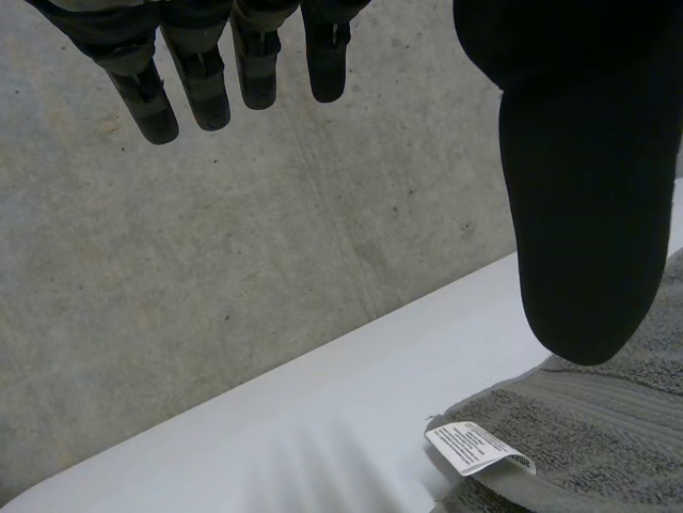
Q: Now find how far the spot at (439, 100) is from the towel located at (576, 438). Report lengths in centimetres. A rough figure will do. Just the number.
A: 61
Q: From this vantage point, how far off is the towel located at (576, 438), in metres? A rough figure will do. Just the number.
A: 0.22
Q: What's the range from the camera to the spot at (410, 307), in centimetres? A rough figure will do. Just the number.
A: 67
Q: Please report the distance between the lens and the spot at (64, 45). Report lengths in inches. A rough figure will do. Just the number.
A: 22
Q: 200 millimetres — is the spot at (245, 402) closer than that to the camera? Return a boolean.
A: false
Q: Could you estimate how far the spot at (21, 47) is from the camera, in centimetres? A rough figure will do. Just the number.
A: 54
